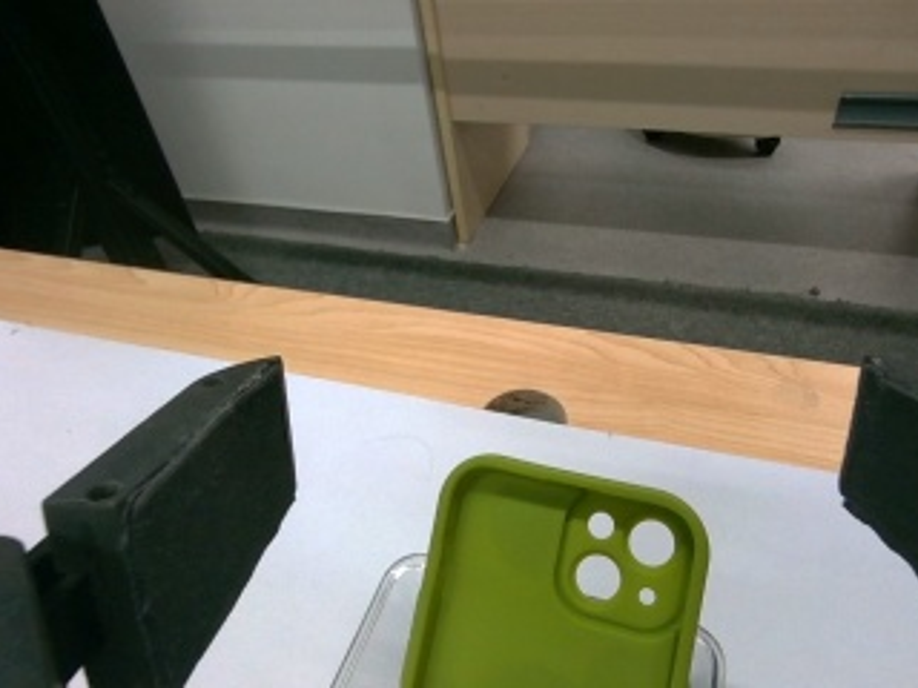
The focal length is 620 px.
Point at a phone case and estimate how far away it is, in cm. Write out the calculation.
Position in the image: (560, 594)
Endpoints: (427, 566), (697, 620)
Span in the image = √((697 − 427)² + (620 − 566)²) = 275 px
Real span ≈ 7.5 cm
Depth = focal length × real span ÷ span in the image = 620 × 7.5 ÷ 275 = 16.9 cm
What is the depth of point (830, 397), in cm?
34.5
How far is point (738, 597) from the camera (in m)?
0.250
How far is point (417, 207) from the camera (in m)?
1.540
